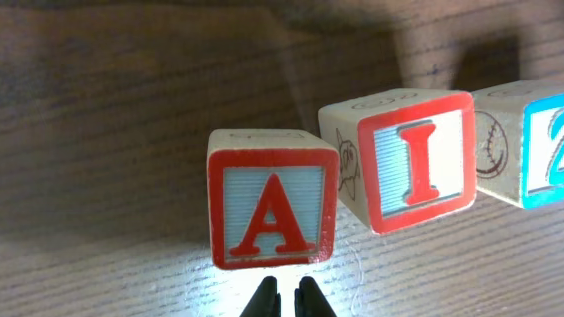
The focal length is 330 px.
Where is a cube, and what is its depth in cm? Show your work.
Position in the image: (273, 166)
Edge pixels: (208, 199), (336, 199)
Apparent size = 336 - 208 = 128 px
True size ≈ 2.9 cm
Depth = focal length * true size / apparent size = 330 * 2.9 / 128 = 7.5 cm
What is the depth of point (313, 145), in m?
0.073
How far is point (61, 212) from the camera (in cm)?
9.3
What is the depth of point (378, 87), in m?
0.102
